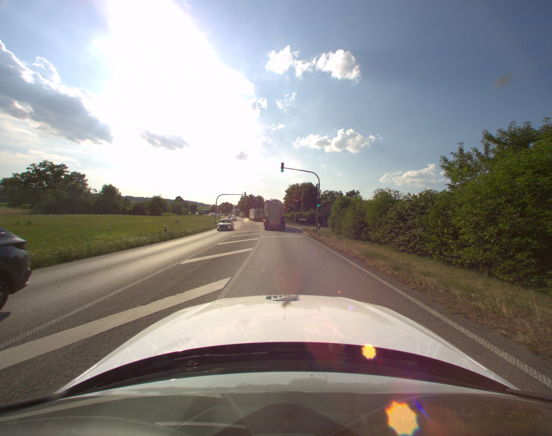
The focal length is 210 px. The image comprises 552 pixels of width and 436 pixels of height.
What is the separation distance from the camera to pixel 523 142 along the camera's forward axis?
7197 mm

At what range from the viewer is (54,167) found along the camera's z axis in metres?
61.1

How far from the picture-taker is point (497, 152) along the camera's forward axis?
8.54 metres

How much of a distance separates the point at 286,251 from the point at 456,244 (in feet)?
19.8

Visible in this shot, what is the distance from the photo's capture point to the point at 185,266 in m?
6.66

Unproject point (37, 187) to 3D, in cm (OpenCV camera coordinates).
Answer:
(-6949, -835, 5911)

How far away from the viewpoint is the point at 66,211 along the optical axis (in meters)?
49.9

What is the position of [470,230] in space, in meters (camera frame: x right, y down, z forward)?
(5.81, 0.41, 6.30)

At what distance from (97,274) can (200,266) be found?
264 cm

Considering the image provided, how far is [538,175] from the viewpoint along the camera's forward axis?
15.1 feet

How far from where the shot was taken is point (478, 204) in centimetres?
526

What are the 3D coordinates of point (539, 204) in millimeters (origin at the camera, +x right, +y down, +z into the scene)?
(5475, -250, 4349)

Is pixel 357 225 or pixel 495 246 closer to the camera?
pixel 495 246

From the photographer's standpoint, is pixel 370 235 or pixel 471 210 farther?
pixel 370 235

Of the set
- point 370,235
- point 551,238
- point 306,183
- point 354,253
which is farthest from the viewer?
point 306,183

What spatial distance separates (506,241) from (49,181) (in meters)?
92.1

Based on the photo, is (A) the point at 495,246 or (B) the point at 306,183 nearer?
(A) the point at 495,246

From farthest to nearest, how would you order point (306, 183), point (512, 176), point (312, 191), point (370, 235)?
point (306, 183)
point (312, 191)
point (370, 235)
point (512, 176)

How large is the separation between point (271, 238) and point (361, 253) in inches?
328

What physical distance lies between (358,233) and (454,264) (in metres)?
7.53

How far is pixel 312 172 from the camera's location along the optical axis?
2054 centimetres

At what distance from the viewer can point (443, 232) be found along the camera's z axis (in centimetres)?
725

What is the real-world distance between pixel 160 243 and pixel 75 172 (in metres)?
67.2
